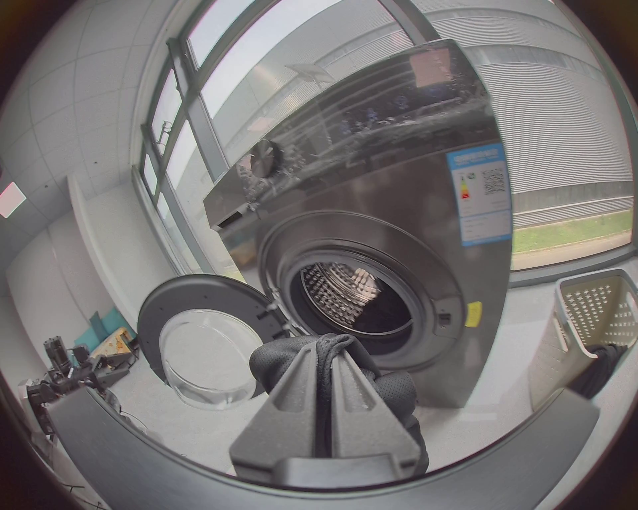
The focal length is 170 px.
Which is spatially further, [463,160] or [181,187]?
[181,187]

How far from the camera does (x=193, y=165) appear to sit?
1.406m

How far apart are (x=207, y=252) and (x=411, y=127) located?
8.628 feet

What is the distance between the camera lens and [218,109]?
0.978 metres

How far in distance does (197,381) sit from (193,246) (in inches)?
93.90

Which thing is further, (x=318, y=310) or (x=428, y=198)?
(x=318, y=310)

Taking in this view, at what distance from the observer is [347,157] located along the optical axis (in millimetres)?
186

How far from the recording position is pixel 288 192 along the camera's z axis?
9.97 inches

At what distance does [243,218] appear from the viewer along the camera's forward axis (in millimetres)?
340

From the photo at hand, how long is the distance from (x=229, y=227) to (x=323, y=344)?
15.29 inches

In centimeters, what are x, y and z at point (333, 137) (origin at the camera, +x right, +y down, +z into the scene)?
(1.7, -14.0, 18.2)

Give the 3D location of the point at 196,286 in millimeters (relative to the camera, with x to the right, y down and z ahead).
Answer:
(-290, 75, 352)

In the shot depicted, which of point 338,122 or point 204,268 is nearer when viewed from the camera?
point 338,122

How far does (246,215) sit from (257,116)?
1001 millimetres

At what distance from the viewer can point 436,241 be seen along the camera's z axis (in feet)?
0.627

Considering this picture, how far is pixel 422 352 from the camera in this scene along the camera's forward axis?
29.9 cm

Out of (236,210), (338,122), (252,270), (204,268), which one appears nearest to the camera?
(338,122)

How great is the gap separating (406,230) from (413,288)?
0.101 m

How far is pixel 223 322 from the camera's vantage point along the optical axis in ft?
1.258

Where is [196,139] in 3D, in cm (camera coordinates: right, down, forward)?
(-96.1, -90.6, 101.6)

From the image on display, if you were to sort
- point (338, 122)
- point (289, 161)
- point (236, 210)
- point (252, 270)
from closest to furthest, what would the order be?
point (338, 122), point (289, 161), point (236, 210), point (252, 270)

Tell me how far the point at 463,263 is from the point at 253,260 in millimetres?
413

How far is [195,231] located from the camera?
2100 millimetres
